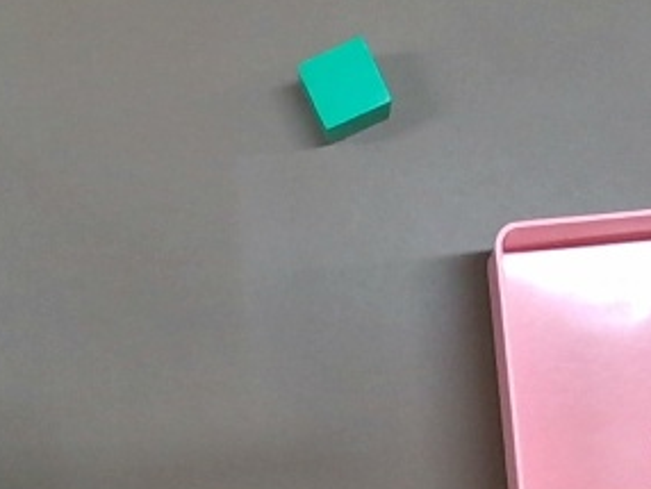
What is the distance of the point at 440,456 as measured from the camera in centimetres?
62.9

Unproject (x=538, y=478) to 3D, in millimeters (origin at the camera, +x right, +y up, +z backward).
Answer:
(155, -170, -624)

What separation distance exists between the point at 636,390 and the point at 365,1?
1.129 ft

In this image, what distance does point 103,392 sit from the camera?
2.109 ft

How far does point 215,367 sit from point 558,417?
25.3 centimetres

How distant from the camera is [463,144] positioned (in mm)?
648

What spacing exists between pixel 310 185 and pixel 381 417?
0.579ft

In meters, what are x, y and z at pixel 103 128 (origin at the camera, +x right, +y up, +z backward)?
(-0.162, 0.084, -0.660)

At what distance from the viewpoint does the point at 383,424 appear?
24.90 inches

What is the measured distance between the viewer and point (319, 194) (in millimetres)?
649

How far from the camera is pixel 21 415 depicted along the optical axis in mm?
644

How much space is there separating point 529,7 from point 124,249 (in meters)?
0.342

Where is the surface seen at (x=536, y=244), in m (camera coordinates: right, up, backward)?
(0.148, -0.001, -0.621)

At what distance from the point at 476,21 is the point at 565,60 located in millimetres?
70

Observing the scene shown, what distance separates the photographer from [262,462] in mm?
633

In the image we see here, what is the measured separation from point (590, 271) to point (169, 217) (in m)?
0.309

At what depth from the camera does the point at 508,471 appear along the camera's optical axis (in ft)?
2.043

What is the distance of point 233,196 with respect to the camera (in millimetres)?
652
